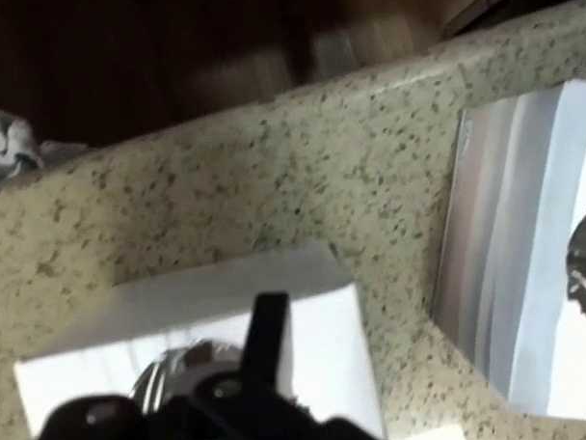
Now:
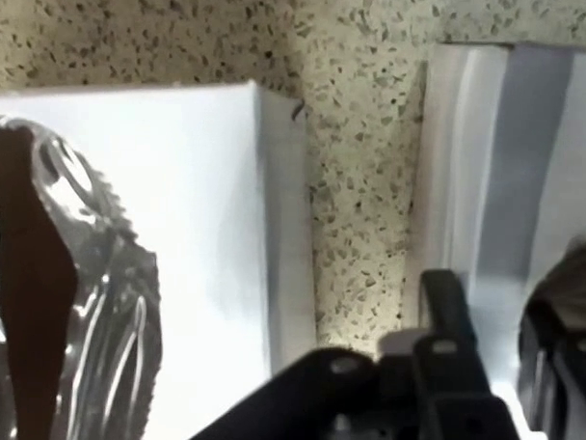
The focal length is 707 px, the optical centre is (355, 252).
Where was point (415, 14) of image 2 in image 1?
[400, 160]
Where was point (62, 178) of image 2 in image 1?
hidden
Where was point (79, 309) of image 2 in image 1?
out of view
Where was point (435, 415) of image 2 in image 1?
on the gripper
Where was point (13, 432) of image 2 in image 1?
out of view
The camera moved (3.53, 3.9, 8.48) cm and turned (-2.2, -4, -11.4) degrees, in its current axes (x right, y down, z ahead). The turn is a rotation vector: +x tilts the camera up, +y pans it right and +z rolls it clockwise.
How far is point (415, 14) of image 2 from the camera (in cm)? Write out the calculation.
Same point in image 1: (400, 160)
Lens distortion: small
Corrected for the turn = (400, 160) rotated by (2.2, 4, 11.4) degrees = (470, 147)
Parallax in y = 147 - 14 = 133 px
Pixels from centre = 147 - 252 = -105 px
Depth = (focal length × move down - pixels from centre × move ahead) / parallax = (707 × 3.9 - (-105) × 8.48) / 133 = (2757.3 - (-890.4)) / 133 = 3647.7 / 133 = 27.4 cm
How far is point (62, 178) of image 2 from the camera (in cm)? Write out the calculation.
Same point in image 1: hidden, so can't triangulate
Estimated depth ≈ 15.1 cm
